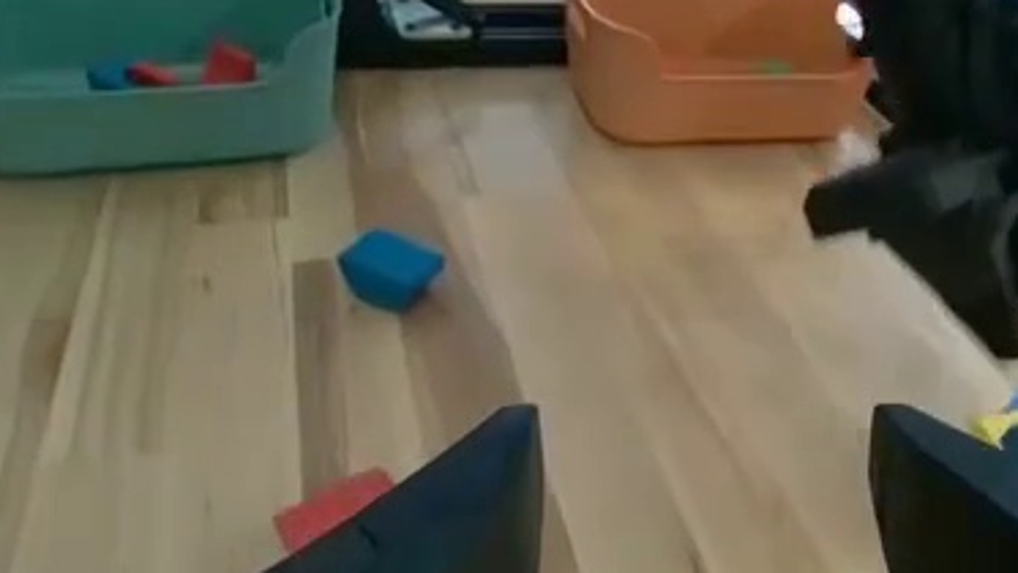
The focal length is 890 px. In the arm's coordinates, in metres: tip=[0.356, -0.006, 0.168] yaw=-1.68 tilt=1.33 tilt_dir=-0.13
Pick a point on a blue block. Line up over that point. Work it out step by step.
Blue block: pixel (388, 268)
Where the gripper would land: below the picture
Error right in the picture ~ -0.106 m
Error up in the picture ~ 0.248 m
Picture right, in the arm's axes = (cos(yaw), sin(yaw)) = (cos(-1.68), sin(-1.68)) = (-0.109, -0.994)
Picture up, in the arm's axes = (-sin(yaw), cos(yaw)) = (0.994, -0.109)
Move = error right * picture right + error up * picture up = -0.106 * (-0.109, -0.994) + 0.248 * (0.994, -0.109) = (0.258, 0.078) m
New position = tip + move = (0.356, -0.006) + (0.258, 0.078) = (0.614, 0.072) m
Distance to move = sqrt(0.258**2 + 0.078**2) = 0.270 m
Lined up already (within 0.02 m)? 0.270 >= 0.02, so no
